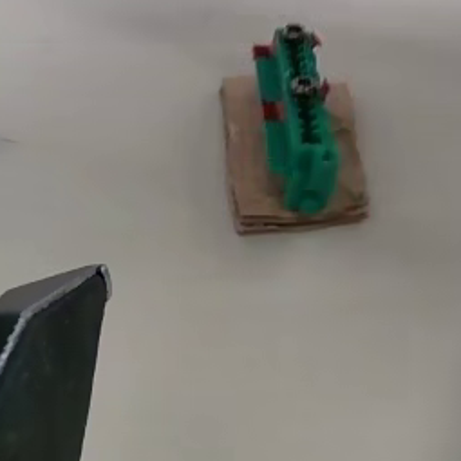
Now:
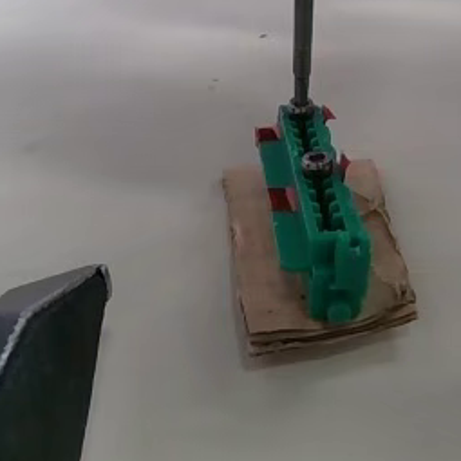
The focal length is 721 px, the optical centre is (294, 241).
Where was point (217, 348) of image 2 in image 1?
[214, 214]
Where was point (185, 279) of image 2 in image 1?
[188, 163]
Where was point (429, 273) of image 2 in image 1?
[384, 176]
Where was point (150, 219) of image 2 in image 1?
[160, 115]
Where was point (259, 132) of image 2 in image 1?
[256, 49]
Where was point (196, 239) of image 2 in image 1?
[197, 134]
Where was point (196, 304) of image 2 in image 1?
[197, 182]
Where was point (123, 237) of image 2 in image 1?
[137, 127]
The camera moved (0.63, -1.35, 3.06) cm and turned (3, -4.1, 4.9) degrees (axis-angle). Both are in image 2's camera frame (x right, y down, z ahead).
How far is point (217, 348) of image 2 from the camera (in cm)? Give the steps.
In image 1: (214, 214)
Lens distortion: small
With the camera's turn undone = (214, 214) rotated by (-3, 4.1, -4.9) degrees = (265, 256)
Parallax in y = 256 - 348 = -92 px
Pixels from centre = 256 - 241 = 15 px
Depth = (focal length * move down - pixels from centre * move ahead) / parallax = (721 * (-1.35) - 15 * 3.06) / (-92) = (-973.35 - 45.9) / (-92) = -1019.25 / (-92) = 11.1 cm
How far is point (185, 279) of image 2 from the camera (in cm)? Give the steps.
In image 1: (188, 163)
Lens distortion: small
With the camera's turn undone = (188, 163) rotated by (-3, 4.1, -4.9) degrees = (236, 208)
Parallax in y = 208 - 279 = -71 px
Pixels from centre = 208 - 241 = -33 px
Depth = (focal length * move down - pixels from centre * move ahead) / parallax = (721 * (-1.35) - (-33) * 3.06) / (-71) = (-973.35 - (-100.98)) / (-71) = -872.37 / (-71) = 12.3 cm
